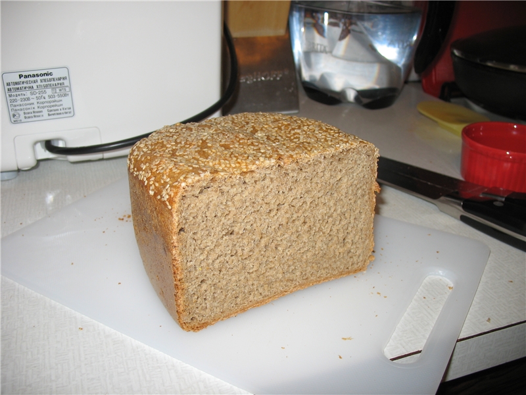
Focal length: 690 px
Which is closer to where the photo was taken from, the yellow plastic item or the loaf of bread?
the loaf of bread
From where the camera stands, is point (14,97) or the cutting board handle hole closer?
the cutting board handle hole
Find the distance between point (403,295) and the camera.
19.0 in
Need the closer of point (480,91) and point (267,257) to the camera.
point (267,257)
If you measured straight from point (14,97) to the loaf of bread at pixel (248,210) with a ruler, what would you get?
8.9 in
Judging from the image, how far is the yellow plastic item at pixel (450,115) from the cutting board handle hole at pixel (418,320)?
13.7 in
